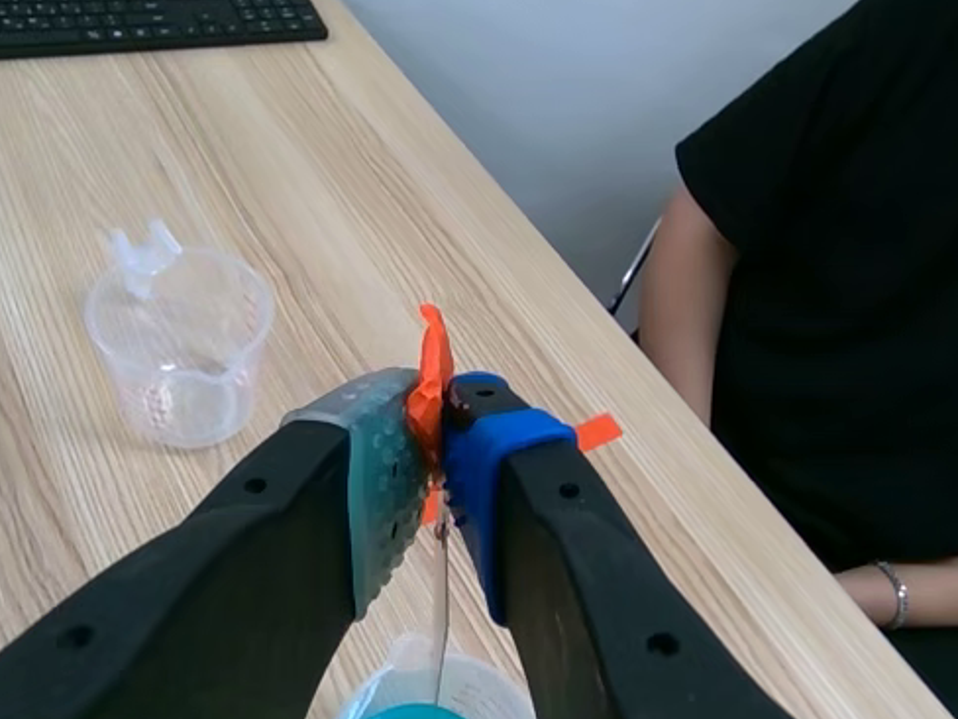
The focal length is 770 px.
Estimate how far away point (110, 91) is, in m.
0.630
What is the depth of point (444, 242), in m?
0.616
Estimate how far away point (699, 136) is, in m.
0.725
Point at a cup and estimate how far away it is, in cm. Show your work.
Location: (179, 317)
Edge pixels: (147, 439), (195, 249)
Size in the image = sqrt((195 - 147)^2 + (439 - 249)^2) = 196 px
Real size: about 11.1 cm
Depth = focal length * real size / size in the image = 770 * 11.1 / 196 = 43.6 cm
